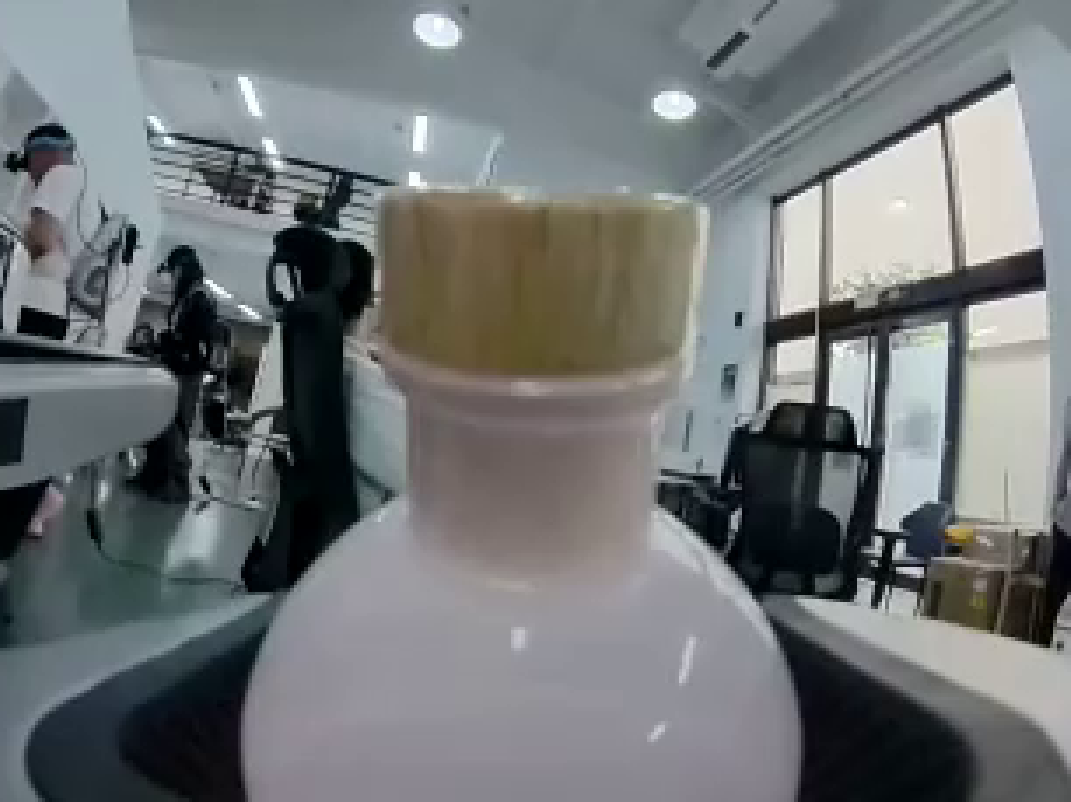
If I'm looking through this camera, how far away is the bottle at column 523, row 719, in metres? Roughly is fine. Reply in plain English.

Around 0.06 metres.

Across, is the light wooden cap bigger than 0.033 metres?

No

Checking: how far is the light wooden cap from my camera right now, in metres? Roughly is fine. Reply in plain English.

About 0.06 metres.

